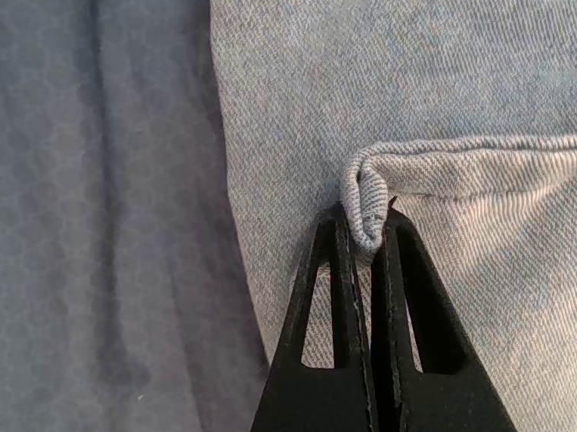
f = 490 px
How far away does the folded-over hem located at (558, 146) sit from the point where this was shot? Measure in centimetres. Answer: 13.8 cm.
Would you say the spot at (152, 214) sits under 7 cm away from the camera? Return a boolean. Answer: False
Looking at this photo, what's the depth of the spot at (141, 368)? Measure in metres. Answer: 0.168 m.
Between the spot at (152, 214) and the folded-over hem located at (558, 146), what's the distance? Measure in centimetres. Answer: 12.3 cm.
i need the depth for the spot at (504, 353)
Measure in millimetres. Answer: 147 mm.
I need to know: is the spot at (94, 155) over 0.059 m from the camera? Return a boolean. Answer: True
